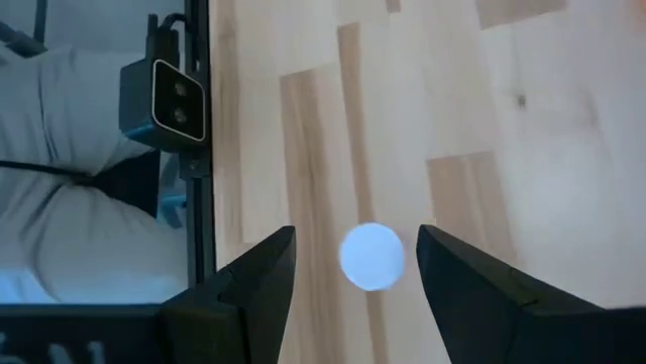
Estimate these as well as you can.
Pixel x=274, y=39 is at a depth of 0.235 metres.
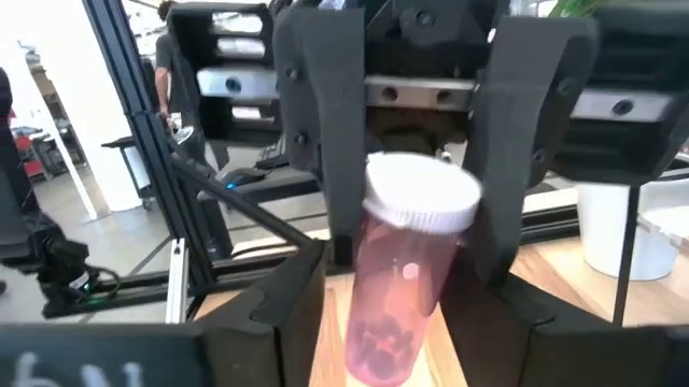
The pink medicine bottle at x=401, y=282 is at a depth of 0.083 metres.
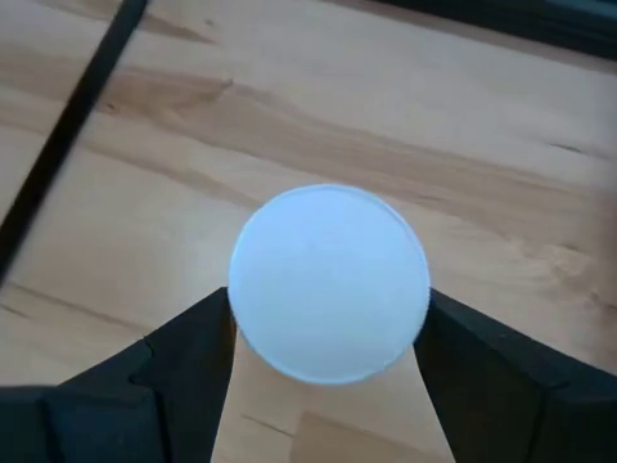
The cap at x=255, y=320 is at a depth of 0.084 metres.
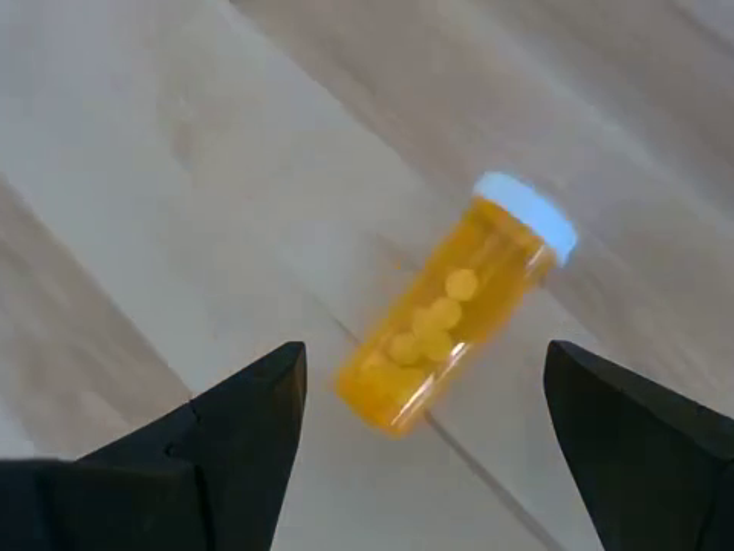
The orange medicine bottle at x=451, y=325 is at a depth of 0.117 metres.
